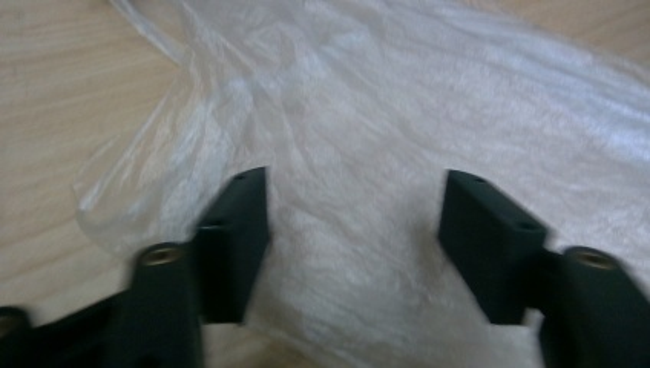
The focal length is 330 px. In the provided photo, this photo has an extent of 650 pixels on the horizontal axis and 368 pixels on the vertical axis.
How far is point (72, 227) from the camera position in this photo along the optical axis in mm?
108

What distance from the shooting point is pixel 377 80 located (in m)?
0.137

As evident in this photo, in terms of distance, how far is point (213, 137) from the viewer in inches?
4.88

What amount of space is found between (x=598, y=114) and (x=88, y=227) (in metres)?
0.191

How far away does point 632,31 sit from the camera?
15.2 cm

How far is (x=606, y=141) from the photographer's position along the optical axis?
12.4 cm

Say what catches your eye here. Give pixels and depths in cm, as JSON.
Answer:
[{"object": "bag", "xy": [399, 154], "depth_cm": 12.1}]

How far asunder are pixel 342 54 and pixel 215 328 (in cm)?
11.6

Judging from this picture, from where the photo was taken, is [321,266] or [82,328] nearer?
[82,328]

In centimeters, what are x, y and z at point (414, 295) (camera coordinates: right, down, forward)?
(2.7, 3.3, 9.9)

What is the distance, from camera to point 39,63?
0.460ft

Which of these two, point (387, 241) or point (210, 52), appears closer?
point (387, 241)

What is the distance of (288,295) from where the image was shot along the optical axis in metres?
0.099

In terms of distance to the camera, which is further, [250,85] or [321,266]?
[250,85]

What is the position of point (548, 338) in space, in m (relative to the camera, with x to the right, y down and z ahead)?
(0.044, 0.030, 0.065)

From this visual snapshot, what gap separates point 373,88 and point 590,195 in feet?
0.285

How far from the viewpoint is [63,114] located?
0.421 ft
